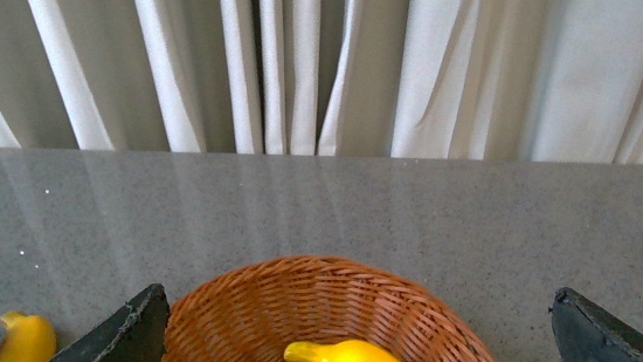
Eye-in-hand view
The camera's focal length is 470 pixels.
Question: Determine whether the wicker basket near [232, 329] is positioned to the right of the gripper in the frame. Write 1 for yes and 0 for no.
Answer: 0

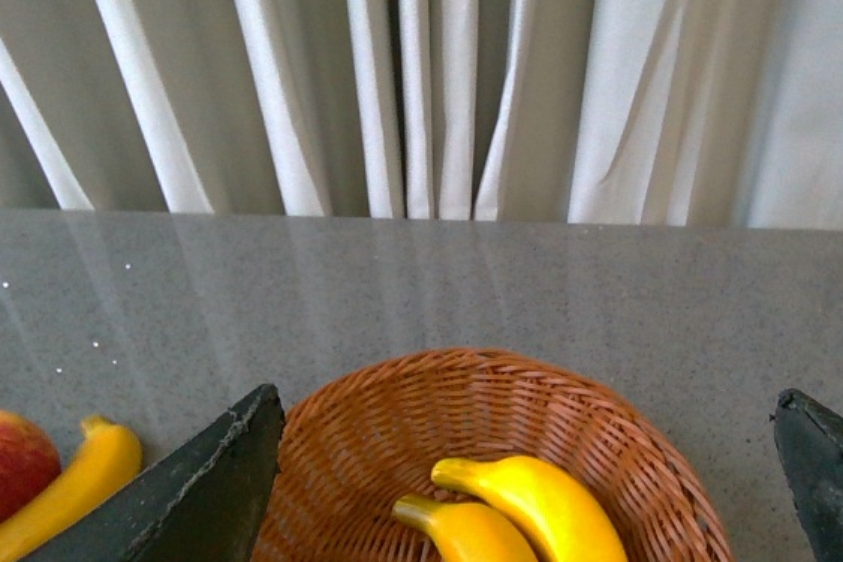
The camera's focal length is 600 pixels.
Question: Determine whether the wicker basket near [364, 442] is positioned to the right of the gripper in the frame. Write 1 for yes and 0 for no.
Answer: 0

